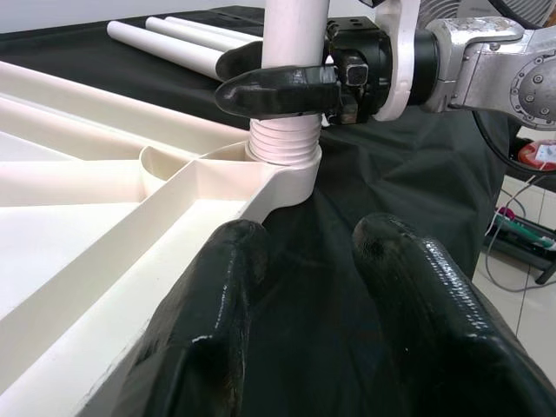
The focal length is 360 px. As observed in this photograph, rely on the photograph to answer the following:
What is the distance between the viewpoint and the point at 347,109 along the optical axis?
22.0 cm

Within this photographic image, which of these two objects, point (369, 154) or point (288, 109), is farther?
point (369, 154)

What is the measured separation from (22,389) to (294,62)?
20.3 cm

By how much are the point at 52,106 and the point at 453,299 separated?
0.364 metres

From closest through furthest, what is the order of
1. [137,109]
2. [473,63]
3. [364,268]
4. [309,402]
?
[364,268] < [309,402] < [473,63] < [137,109]

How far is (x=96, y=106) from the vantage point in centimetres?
29.6

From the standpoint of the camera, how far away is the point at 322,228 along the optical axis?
0.843 feet

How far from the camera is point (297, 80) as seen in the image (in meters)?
0.199

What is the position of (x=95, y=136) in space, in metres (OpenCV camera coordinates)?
(-0.145, -0.054, 0.276)

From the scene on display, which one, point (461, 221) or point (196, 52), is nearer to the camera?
point (461, 221)

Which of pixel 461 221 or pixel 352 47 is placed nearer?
pixel 352 47

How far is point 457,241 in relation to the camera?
0.259 m

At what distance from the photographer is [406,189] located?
30.1 cm

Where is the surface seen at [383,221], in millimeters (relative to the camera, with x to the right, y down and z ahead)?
(26, 4, 91)

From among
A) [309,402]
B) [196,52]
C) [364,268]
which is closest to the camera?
[364,268]

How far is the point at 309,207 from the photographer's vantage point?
0.274 meters

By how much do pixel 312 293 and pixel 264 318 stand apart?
34mm

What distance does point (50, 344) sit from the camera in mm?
159

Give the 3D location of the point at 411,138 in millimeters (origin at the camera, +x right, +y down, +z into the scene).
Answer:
(135, -70, 371)

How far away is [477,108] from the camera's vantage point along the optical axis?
0.757ft

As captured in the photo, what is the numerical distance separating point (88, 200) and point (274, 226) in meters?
0.130

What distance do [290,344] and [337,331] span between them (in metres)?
0.028

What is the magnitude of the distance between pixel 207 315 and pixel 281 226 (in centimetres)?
19.5
